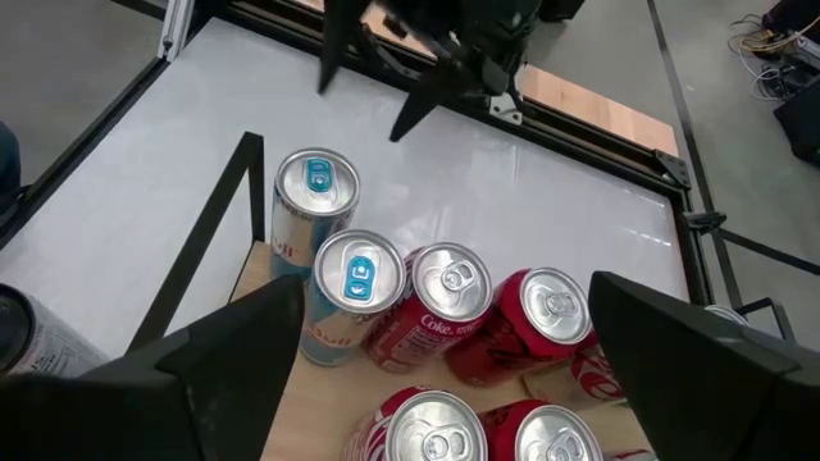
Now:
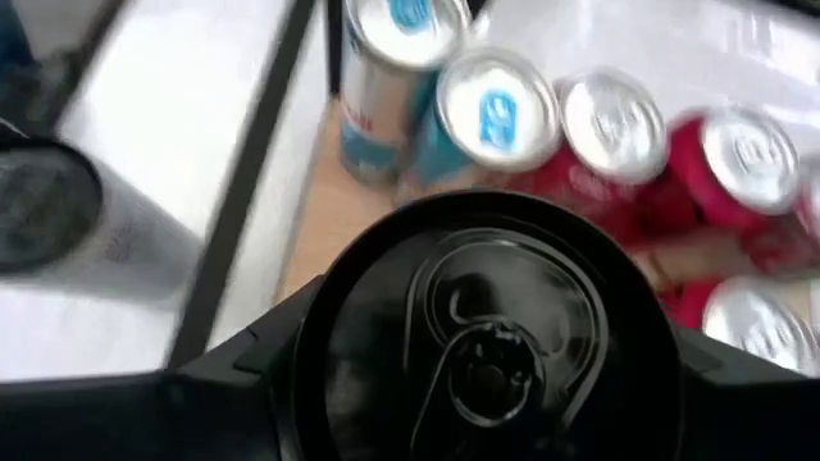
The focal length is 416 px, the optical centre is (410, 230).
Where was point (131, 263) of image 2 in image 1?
hidden
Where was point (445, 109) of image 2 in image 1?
[320, 273]
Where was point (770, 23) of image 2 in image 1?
[617, 191]
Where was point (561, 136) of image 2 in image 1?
[411, 289]
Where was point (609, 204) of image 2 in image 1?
[454, 340]
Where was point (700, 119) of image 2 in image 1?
[522, 277]
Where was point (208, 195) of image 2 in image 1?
[130, 320]
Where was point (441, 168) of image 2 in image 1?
[319, 314]
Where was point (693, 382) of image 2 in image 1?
on the gripper
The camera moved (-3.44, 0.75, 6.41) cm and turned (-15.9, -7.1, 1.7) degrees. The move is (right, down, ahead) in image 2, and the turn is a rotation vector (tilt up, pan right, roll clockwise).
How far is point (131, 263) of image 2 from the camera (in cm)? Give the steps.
In image 1: hidden, so can't triangulate
Depth by eye ≈ 18.6 cm
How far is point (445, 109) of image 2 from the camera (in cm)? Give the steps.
In image 1: (320, 273)
Lens distortion: small
Without the rotation = (320, 273) rotated by (15.9, 7.1, -1.7) degrees = (372, 159)
Shift in x = 372 - 445 = -73 px
Pixels from centre = 372 - 410 = -38 px
Depth = (focal length · move right - pixels from centre · move ahead) / shift = (416 · (-3.44) - (-38) · 6.41) / (-73) = (-1431.04 - (-243.58)) / (-73) = -1187.46 / (-73) = 16.3 cm
